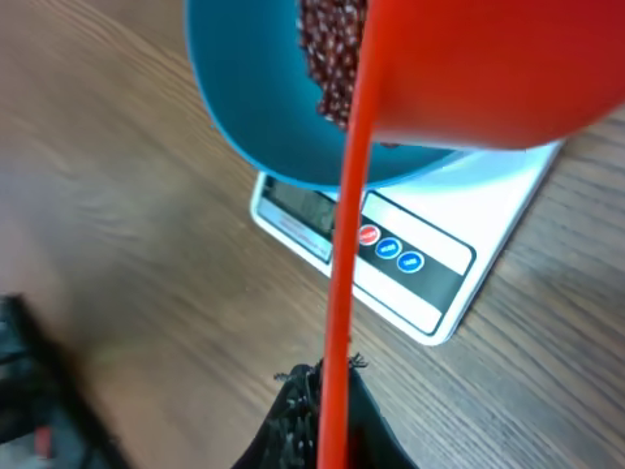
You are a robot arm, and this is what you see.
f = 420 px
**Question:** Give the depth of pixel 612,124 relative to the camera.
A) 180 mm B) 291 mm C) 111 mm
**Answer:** A

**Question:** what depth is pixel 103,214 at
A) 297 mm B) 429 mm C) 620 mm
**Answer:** B

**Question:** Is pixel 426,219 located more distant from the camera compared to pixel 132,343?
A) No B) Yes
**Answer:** A

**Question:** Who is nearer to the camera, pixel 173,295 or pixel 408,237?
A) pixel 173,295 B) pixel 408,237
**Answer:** B

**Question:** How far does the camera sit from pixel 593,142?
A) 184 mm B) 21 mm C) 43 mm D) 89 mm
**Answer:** A

